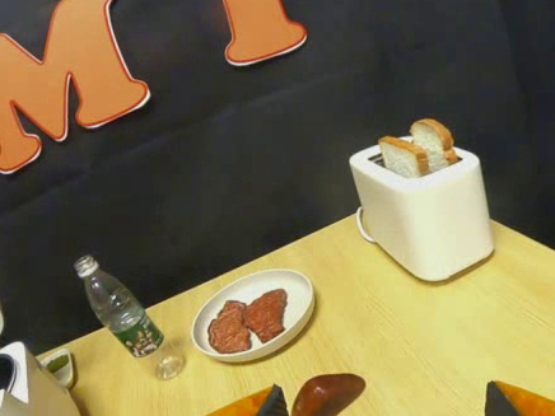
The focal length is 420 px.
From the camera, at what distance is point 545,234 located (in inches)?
34.76

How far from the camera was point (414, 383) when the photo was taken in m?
0.355

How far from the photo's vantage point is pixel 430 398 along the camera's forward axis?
326mm

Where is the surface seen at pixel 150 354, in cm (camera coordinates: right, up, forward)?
(-18.7, -22.4, 52.1)

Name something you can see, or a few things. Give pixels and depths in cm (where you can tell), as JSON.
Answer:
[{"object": "small water bottle", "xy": [120, 326]}, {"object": "white toaster", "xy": [423, 205], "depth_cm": 43.8}, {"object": "small bowl", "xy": [59, 367], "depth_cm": 65.7}, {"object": "dark wooden spoon", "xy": [320, 406]}]

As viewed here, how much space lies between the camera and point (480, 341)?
1.191 feet

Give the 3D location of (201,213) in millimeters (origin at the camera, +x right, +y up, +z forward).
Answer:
(-156, -11, 824)

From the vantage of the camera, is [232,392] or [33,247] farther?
[33,247]

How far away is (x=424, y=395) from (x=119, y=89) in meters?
0.741

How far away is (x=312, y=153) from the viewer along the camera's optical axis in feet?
2.715

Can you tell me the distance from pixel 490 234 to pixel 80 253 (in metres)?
0.763

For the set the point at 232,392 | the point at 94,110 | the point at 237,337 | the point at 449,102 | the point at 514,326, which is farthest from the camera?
the point at 449,102

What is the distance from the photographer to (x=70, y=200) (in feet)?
2.473

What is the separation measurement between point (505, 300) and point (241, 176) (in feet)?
1.856

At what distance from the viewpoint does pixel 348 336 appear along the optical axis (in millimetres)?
467

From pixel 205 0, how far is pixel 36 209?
0.566m

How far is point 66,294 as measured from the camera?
0.805 meters

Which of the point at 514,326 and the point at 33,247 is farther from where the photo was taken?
the point at 33,247
